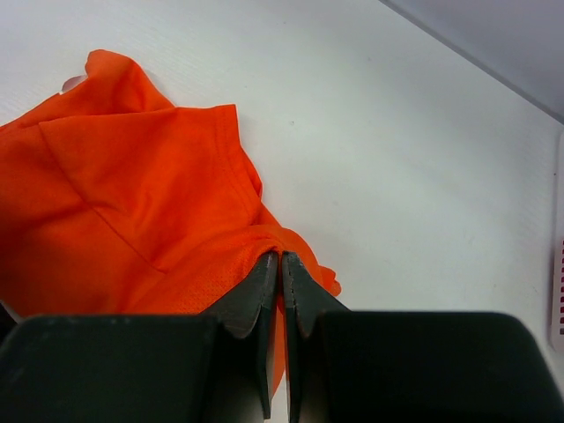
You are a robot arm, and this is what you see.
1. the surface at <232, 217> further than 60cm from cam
no
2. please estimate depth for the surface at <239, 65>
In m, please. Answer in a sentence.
The camera is separated from the surface at <239, 65> by 0.322m.
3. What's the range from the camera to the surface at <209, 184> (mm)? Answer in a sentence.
The distance between the lens and the surface at <209, 184> is 269mm.
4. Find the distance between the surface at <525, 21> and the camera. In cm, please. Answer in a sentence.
The surface at <525, 21> is at a depth of 40.2cm.
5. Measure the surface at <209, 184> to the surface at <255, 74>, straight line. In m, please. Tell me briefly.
Straight-line distance, the surface at <209, 184> to the surface at <255, 74>: 0.125m.
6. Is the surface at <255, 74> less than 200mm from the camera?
no
